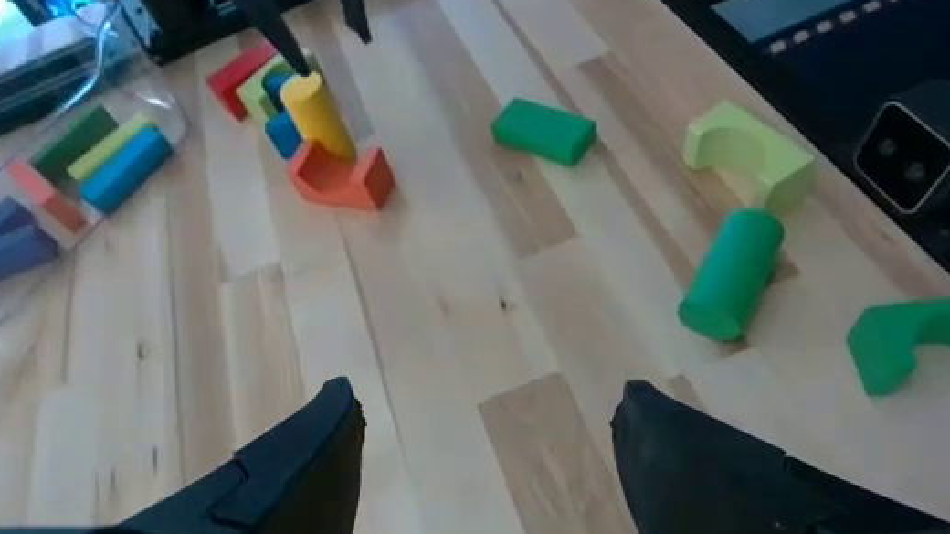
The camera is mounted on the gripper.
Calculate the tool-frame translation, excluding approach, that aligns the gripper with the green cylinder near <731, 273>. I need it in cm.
To line the gripper up with the green cylinder near <731, 273> in its own frame, it should move 13.0 cm to the right and 2.3 cm down.
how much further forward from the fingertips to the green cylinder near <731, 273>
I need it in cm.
16.9 cm.
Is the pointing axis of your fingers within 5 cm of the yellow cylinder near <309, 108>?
no
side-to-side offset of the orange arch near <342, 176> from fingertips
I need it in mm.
From here, 71 mm to the left.
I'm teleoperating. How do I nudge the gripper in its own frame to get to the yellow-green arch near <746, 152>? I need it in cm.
The gripper should go 16.0 cm to the right, 2.7 cm up and 23.2 cm forward.
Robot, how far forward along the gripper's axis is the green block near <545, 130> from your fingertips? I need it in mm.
I'd say 288 mm.
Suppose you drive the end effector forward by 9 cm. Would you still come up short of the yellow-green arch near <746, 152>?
yes
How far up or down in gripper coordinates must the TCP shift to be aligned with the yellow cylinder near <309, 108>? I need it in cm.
The gripper's vertical error to the yellow cylinder near <309, 108>, expressed in its own frame, is 4.7 cm up.
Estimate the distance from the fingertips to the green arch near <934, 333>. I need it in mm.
About 246 mm.
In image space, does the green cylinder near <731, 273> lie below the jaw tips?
No.
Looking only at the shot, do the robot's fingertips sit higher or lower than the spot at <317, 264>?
The robot's fingertips are lower in the shot.
